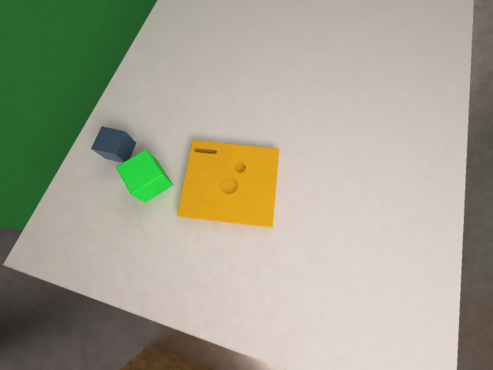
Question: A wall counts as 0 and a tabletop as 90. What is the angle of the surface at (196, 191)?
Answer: About 90 degrees

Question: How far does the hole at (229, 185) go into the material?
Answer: About 4 millimeters

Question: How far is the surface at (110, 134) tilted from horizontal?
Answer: About 0 degrees

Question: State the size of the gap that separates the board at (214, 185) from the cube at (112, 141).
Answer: About 78 millimeters

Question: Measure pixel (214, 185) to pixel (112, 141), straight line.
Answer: About 134 millimeters

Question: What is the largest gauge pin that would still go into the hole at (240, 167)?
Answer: About 14 millimeters

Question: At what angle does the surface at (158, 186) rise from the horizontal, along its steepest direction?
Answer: About 90 degrees

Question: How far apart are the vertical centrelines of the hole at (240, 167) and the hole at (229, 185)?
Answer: About 27 millimeters

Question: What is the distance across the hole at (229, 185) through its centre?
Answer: About 22 millimeters

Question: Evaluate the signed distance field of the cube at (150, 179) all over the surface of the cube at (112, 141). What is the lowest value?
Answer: About 20 millimeters

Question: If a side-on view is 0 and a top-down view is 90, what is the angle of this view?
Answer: About 73 degrees

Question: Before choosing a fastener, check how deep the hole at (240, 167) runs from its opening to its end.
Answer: About 5 millimeters

